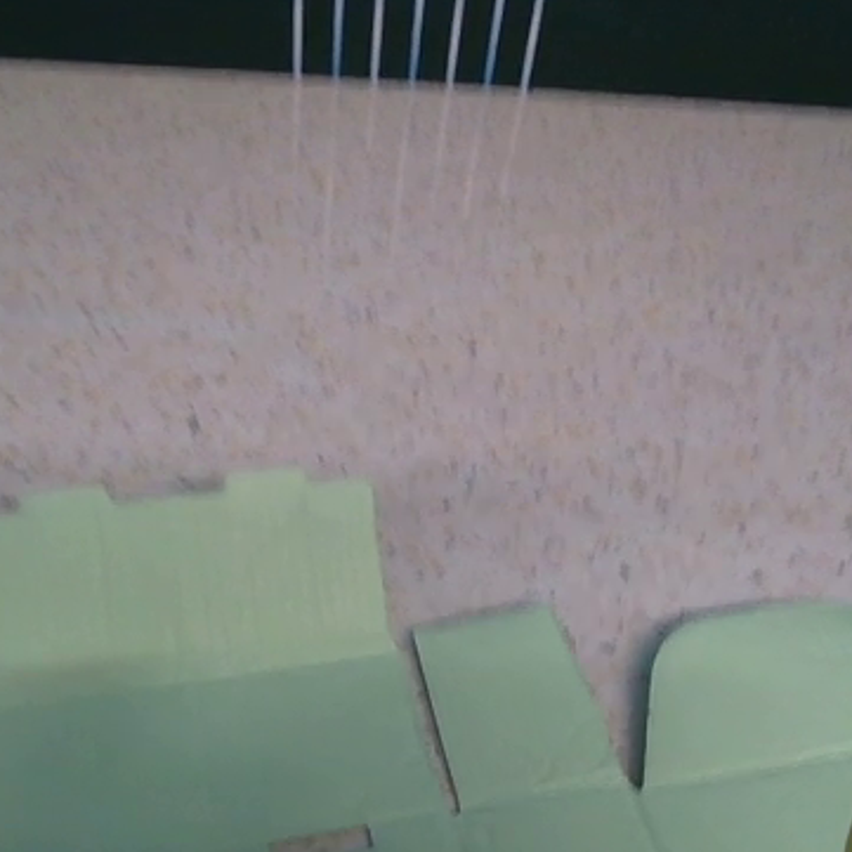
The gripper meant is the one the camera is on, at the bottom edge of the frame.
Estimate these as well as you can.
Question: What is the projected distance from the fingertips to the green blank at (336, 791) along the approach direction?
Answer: Estimated 7.4 cm.

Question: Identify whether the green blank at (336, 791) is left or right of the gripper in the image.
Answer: I'd say left.

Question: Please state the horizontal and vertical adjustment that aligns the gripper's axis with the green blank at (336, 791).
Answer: Shift 1.2 cm to the left and 7.2 cm down.

